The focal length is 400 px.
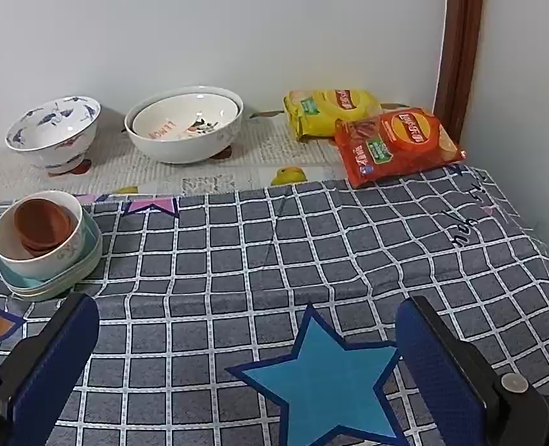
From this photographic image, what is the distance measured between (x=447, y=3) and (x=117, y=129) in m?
0.71

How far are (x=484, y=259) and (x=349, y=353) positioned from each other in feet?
0.73

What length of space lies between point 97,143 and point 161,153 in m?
0.20

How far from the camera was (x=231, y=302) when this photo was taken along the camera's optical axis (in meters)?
0.42

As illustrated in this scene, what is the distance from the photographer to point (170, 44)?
63.5 centimetres

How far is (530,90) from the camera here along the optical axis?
54.7cm

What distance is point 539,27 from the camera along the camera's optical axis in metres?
0.48

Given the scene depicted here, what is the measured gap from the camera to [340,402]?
1.099 ft

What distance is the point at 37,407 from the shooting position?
73mm

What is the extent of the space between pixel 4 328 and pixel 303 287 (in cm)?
35.8

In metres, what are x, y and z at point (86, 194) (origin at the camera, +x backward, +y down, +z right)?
(-0.550, -0.040, -0.283)

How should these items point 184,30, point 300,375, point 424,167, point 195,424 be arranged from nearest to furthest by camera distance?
point 195,424 → point 300,375 → point 424,167 → point 184,30

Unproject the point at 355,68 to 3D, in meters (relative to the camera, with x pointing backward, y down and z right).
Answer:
(-0.728, -0.302, 0.164)

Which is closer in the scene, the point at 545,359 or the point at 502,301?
the point at 545,359

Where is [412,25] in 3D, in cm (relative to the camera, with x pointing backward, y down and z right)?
(-68.0, -38.4, 28.0)

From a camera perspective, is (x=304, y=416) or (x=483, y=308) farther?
(x=483, y=308)

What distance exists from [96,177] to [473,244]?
1.875ft

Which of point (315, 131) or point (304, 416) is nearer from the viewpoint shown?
point (304, 416)

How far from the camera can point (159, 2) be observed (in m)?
0.58

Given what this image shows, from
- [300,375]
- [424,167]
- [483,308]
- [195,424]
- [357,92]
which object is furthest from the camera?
[357,92]

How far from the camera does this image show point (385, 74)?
0.74 m

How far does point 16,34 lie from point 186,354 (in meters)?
0.63

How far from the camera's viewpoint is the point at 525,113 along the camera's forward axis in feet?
1.88
